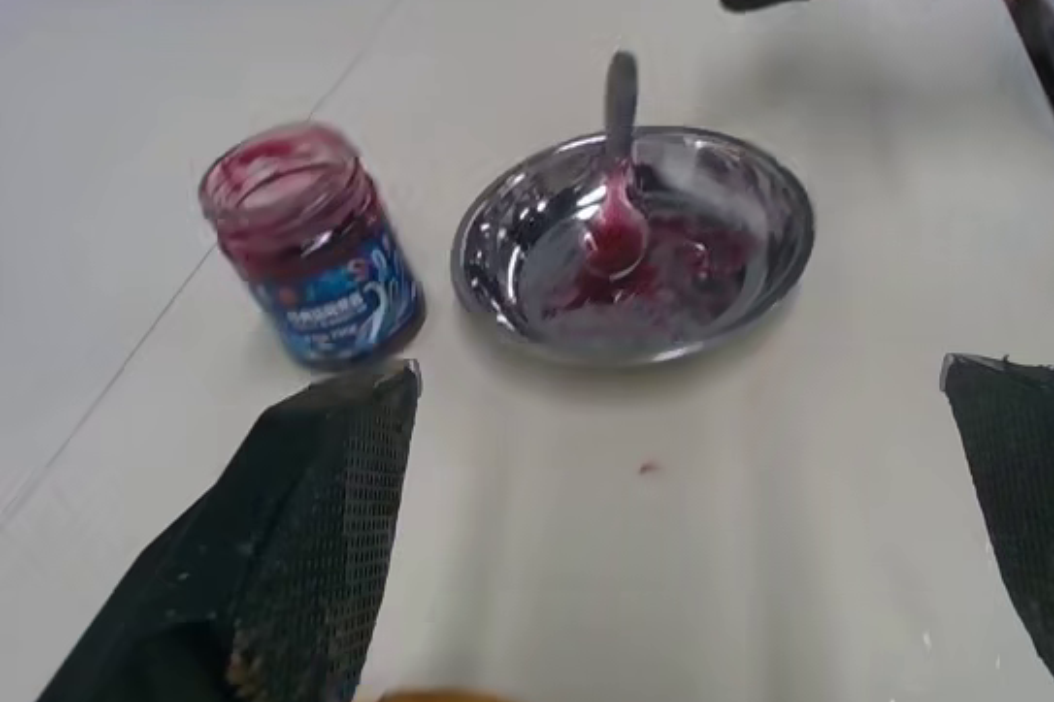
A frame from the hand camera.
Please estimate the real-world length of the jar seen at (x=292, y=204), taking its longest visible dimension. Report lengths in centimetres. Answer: Probably 8.6 centimetres.
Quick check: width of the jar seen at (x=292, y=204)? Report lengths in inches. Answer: 2.0 inches, roughly.
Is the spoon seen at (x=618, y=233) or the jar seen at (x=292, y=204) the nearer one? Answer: I'd say the jar.
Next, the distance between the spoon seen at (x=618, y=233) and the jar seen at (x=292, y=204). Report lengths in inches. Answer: Best guess: 4.9 inches.
